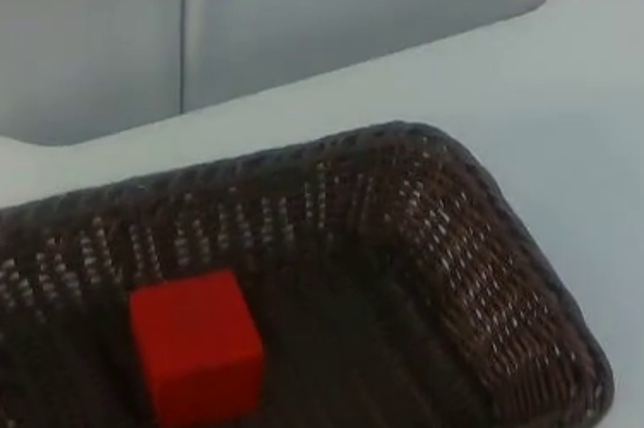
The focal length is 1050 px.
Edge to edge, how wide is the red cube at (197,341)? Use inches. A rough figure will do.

Probably around 2 inches.

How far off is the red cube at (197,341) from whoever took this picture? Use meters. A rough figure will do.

Roughly 0.46 meters.

